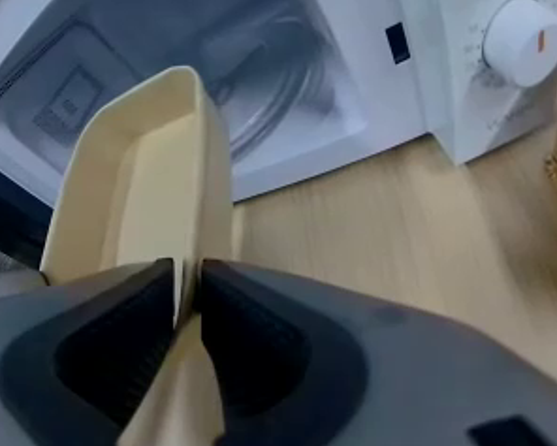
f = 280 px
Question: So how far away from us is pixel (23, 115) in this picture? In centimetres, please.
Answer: 21 cm.

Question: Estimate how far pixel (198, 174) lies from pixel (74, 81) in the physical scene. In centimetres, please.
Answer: 32 cm.

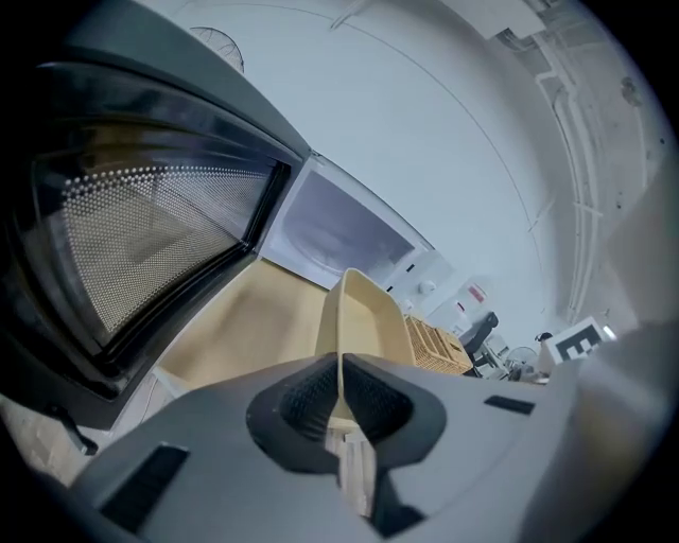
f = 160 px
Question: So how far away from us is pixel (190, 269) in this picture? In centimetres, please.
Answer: 14 cm.

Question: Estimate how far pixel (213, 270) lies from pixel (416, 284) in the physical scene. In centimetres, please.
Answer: 42 cm.

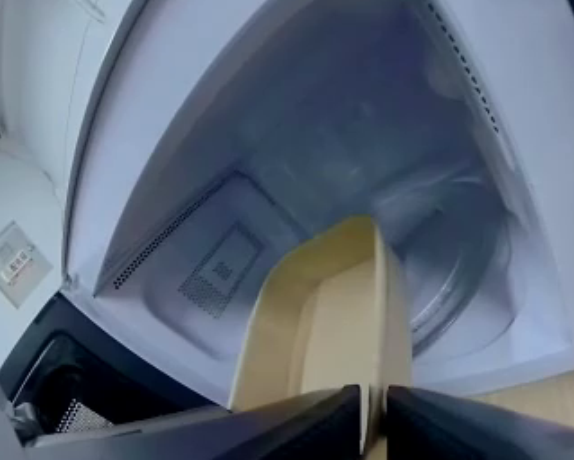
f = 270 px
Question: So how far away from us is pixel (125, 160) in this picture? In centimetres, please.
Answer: 10 cm.

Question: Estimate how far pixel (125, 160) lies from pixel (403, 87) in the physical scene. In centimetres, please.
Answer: 28 cm.

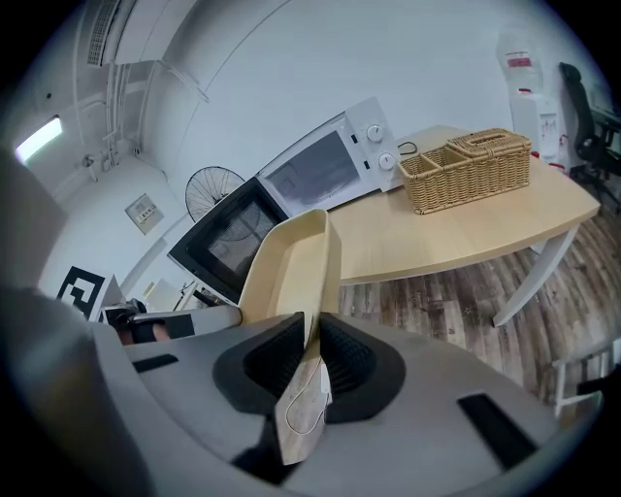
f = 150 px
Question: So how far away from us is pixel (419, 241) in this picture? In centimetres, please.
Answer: 24 cm.

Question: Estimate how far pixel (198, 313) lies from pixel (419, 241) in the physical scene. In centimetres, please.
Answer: 35 cm.

